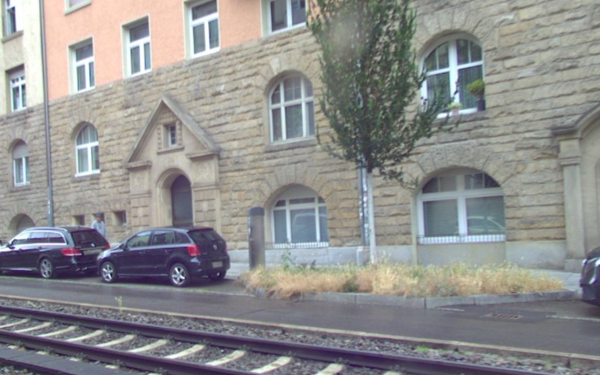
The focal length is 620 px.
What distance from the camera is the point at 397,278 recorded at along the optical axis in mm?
12120

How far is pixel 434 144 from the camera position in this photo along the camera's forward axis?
640 inches

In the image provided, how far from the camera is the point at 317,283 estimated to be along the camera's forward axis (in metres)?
12.6

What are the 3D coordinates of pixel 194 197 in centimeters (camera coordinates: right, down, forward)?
(-344, 30, 1997)

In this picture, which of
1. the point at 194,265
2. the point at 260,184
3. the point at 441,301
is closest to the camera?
the point at 441,301

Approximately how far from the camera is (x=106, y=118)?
22637mm

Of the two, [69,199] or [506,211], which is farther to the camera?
[69,199]

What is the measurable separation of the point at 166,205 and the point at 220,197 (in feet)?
8.88

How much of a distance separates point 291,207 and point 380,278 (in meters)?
7.17

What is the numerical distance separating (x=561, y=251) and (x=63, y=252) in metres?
12.4

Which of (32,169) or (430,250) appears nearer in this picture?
(430,250)

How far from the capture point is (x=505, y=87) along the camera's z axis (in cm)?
1545

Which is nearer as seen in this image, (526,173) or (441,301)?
(441,301)

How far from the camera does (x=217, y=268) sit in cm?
1491

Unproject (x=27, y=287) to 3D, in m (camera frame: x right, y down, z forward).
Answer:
(-7.40, 2.63, 15.88)

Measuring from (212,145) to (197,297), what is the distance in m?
7.59

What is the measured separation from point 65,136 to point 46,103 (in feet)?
5.99

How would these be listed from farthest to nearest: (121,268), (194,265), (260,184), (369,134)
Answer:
(260,184), (121,268), (194,265), (369,134)

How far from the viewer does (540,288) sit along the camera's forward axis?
11975 millimetres

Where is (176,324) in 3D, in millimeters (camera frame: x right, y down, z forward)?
(-1839, 1983, 9005)

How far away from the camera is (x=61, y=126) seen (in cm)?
2393

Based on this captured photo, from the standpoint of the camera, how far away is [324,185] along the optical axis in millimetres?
17800

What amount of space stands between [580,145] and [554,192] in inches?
42.8
